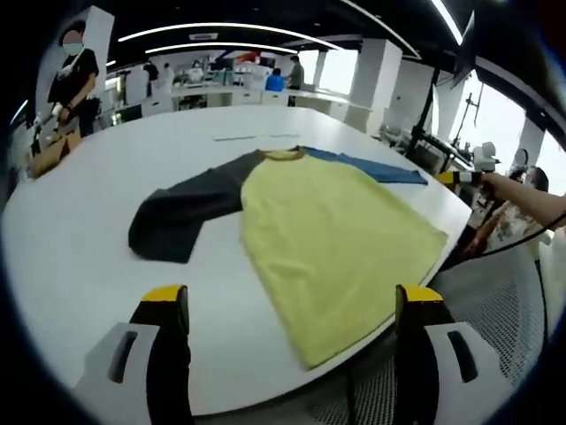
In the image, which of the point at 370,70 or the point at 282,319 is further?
the point at 370,70

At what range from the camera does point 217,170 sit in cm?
35.8

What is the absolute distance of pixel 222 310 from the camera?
0.159 m

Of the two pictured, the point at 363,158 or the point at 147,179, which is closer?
the point at 147,179

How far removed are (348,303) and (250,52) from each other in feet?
22.013

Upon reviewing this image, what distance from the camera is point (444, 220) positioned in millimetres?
359

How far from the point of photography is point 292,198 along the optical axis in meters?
0.321

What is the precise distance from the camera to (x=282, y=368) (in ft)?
0.404

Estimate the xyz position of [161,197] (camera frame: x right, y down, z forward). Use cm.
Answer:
(-19.3, -1.9, 23.2)

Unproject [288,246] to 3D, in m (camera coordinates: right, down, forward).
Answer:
(-0.003, 0.047, 0.238)

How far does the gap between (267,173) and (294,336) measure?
0.301 meters

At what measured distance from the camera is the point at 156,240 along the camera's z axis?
200 millimetres

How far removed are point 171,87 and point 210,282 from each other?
2.594 meters

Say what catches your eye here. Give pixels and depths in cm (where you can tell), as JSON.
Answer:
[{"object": "mesh chair", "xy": [495, 301]}, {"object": "blue sleeve", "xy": [380, 168], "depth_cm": 51.6}, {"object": "white table", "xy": [106, 230]}, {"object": "dark grey sleeve", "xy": [181, 212], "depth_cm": 24.3}, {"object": "person", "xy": [75, 84]}]

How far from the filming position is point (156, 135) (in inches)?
20.23

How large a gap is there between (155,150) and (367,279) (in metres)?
0.589

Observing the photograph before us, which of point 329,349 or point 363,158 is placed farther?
point 363,158

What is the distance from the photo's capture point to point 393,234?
290 mm
